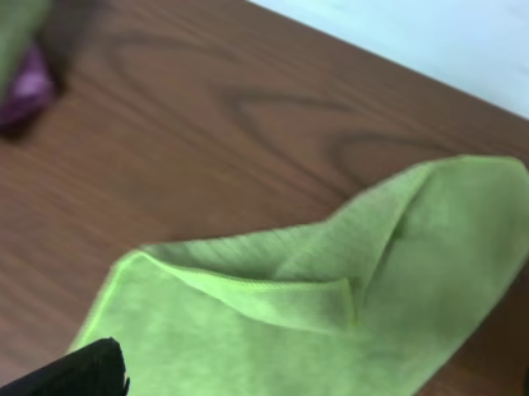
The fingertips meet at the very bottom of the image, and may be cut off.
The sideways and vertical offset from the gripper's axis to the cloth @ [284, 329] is 2.5 cm left and 9.9 cm down.
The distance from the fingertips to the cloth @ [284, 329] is 17.5 cm.
